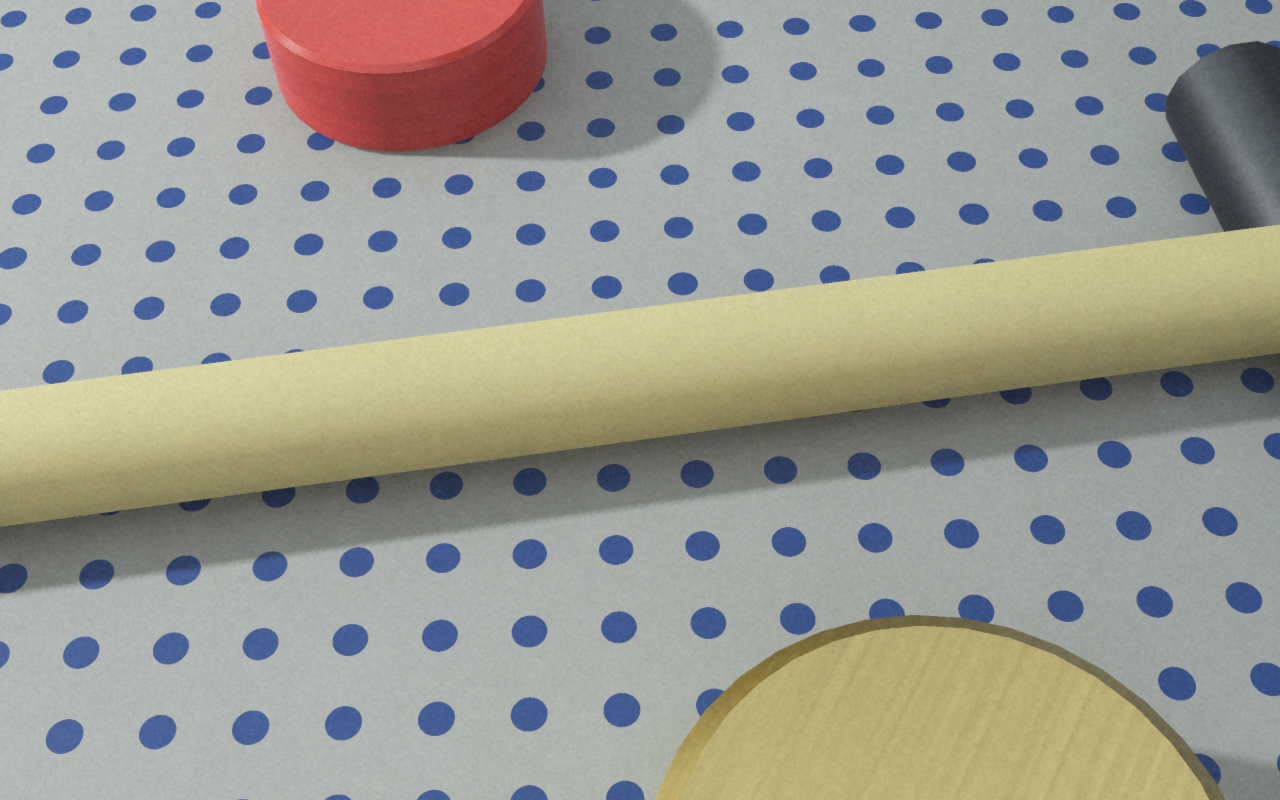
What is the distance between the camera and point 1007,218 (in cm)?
32.5

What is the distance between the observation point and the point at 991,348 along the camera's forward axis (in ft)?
0.91

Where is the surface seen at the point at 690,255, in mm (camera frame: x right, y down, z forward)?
(11, -30, 320)

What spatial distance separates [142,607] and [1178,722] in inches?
7.15

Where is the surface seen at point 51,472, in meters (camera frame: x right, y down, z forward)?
(-0.103, 0.013, 0.267)

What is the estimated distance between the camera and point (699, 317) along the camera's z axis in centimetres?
27.7

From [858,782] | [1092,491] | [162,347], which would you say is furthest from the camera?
[162,347]

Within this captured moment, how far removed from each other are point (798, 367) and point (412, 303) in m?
0.09

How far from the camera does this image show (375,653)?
0.875ft

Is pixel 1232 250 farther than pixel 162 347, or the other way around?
pixel 162 347

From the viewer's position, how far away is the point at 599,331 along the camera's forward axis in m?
0.28

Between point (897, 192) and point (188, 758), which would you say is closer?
point (188, 758)

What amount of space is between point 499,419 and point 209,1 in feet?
0.54

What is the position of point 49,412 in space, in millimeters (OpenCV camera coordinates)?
(-104, 2, 268)

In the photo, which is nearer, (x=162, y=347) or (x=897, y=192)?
(x=162, y=347)

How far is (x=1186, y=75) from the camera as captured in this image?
1.051 ft

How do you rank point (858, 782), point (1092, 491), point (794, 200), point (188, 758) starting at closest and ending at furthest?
point (858, 782) → point (188, 758) → point (1092, 491) → point (794, 200)

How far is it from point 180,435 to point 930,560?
13.6 cm

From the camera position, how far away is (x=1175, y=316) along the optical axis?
0.920ft

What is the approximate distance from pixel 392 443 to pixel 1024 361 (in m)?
0.12

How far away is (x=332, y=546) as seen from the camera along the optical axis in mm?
280

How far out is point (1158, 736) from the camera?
0.712 feet

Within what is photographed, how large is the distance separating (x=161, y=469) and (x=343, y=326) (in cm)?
5.6
